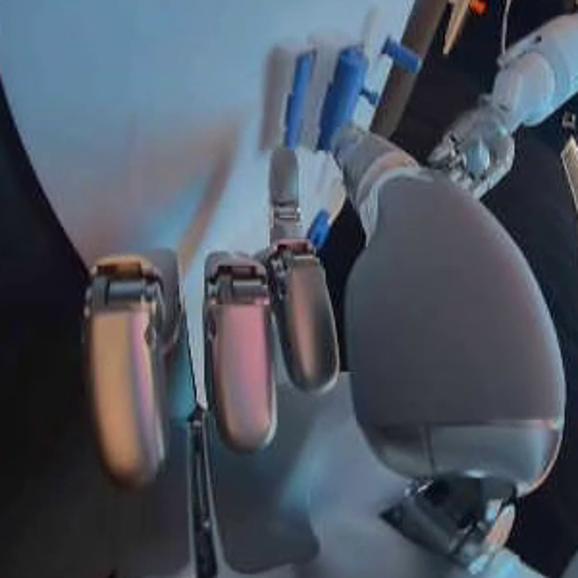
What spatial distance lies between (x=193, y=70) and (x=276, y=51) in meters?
0.05

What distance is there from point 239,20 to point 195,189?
67mm

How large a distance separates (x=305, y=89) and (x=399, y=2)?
0.639 ft

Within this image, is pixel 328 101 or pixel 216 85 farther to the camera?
pixel 328 101

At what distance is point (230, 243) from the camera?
0.18 meters

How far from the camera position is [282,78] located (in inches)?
4.64

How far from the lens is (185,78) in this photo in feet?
0.27

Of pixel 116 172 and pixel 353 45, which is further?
pixel 353 45

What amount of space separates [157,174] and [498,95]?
455 mm

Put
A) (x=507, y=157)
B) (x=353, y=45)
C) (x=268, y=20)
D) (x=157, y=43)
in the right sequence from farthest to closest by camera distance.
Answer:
(x=507, y=157) > (x=353, y=45) > (x=268, y=20) > (x=157, y=43)

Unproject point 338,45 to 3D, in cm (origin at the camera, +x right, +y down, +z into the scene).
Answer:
(2.5, -11.1, 11.8)

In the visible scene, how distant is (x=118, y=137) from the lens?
73mm

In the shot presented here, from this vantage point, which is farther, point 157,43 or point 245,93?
point 245,93

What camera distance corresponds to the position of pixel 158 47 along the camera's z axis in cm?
6.5

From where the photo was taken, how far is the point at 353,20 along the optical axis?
0.461 ft

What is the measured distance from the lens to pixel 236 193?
15.4 centimetres

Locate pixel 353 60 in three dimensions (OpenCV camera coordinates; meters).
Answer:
(0.035, -0.107, 0.123)

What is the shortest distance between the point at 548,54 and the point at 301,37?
1.462 ft

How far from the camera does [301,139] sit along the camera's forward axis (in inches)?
6.27

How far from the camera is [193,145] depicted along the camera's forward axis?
10.4 cm

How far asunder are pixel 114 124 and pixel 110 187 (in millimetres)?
19

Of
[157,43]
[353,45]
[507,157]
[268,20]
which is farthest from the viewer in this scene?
[507,157]

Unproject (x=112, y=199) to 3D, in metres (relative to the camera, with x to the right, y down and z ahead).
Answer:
(-0.067, -0.023, 0.084)
